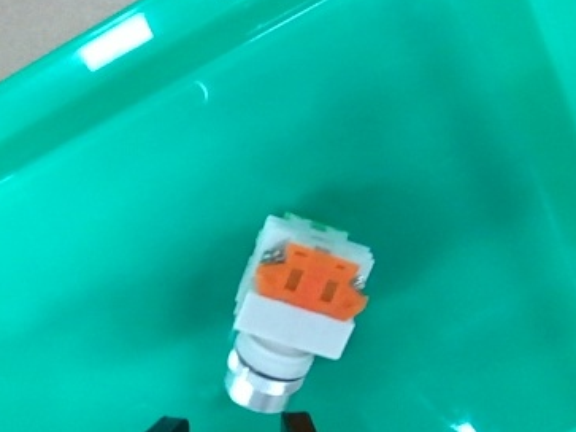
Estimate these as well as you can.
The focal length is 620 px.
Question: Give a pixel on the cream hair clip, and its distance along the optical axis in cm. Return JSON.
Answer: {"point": null, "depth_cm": null}

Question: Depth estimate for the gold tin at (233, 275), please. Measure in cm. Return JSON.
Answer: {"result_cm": null}

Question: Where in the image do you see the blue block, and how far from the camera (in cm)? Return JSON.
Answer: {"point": null, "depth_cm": null}

